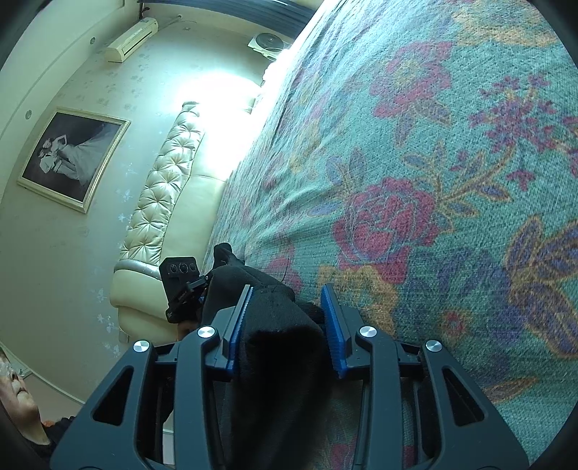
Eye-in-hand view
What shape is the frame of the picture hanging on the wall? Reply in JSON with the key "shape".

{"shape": "rectangular"}

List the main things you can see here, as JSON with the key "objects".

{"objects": ["gripper in the foreground", "second black gripper", "dark fabric", "teal floral bedspread", "cream tufted headboard", "framed picture", "air conditioner", "part of a person"]}

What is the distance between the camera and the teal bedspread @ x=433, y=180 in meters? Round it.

I'd estimate 0.08 metres.

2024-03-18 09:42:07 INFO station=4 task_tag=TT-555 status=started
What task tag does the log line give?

The task tag is TT-555.

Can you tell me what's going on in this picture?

A black gripper is reaching toward a dark piece of fabric on a bed with a teal floral cover. A second black gripper is near the far end of the fabric, and part of a person shows at the lower left. Behind the bed are a cream tufted headboard and a pale wall with a framed picture and an air conditioner.

